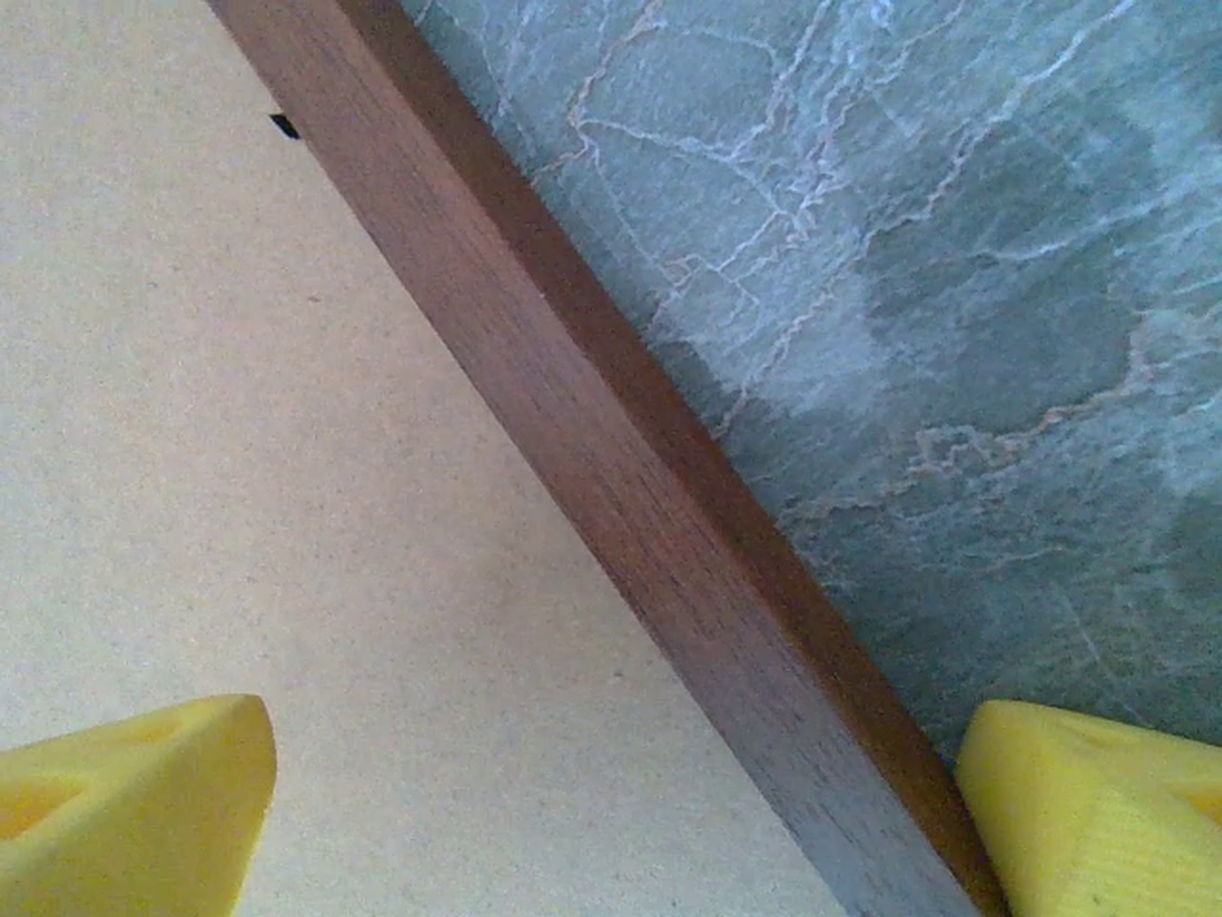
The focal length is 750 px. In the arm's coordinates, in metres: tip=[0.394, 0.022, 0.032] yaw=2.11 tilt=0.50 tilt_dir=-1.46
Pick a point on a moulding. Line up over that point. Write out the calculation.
Moulding: at (611, 480)
Going straight down, the gripper lands at: (670, 673)
Error right in the picture ≈ -0.001 m
Error up in the picture ≈ 0.033 m
Picture right, in the arm's axes = (cos(yaw), sin(yaw)) = (cos(2.11), sin(2.11)) = (-0.513, 0.858)
Picture up, in the arm's axes = (-sin(yaw), cos(yaw)) = (-0.858, -0.513)
Move = error right * picture right + error up * picture up = -0.001 * (-0.513, 0.858) + 0.033 * (-0.858, -0.513) = (-0.028, -0.018) m
New position = tip + move = (0.394, 0.022) + (-0.028, -0.018) = (0.366, 0.004) m
Length of the move = sqrt((-0.028)^2 + (-0.018)^2) = 0.033 m
Already lined up (within 0.02 m)? 0.033 >= 0.02, so no
